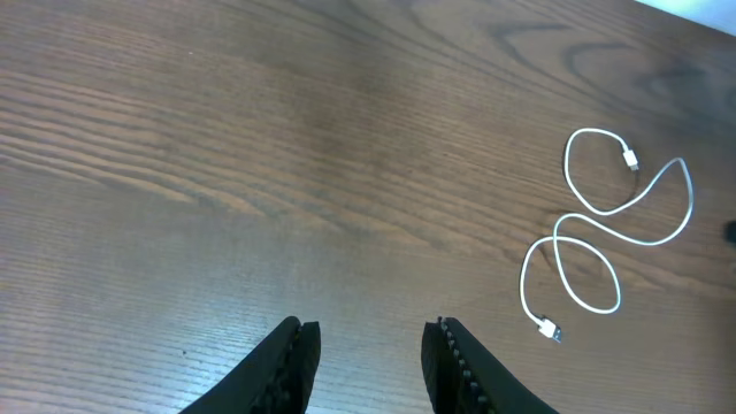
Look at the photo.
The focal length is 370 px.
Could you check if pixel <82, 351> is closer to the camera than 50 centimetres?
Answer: yep
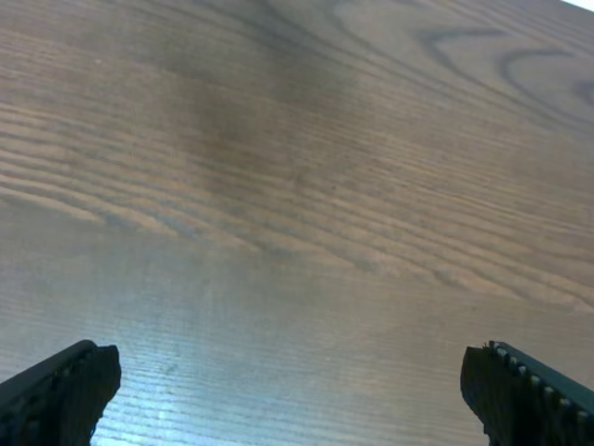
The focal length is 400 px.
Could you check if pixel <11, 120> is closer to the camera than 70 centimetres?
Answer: yep
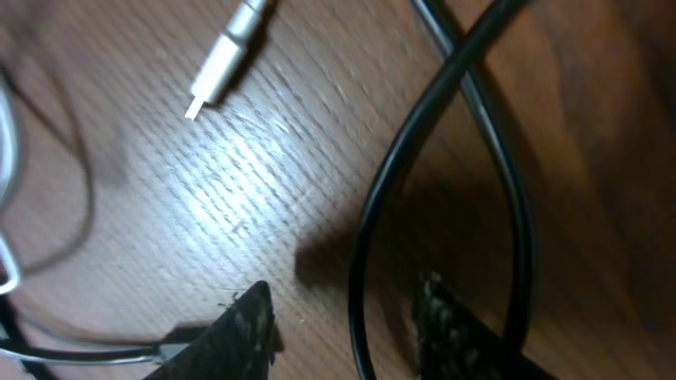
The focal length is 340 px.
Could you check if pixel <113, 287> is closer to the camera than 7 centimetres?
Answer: nope
